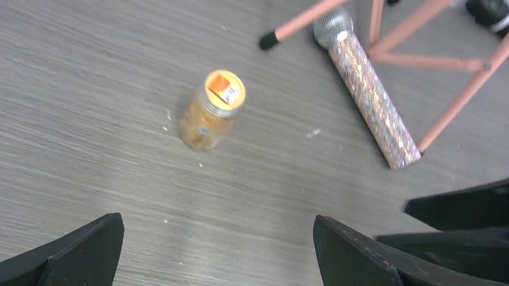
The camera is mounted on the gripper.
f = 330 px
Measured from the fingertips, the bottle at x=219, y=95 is sixteen centimetres away.
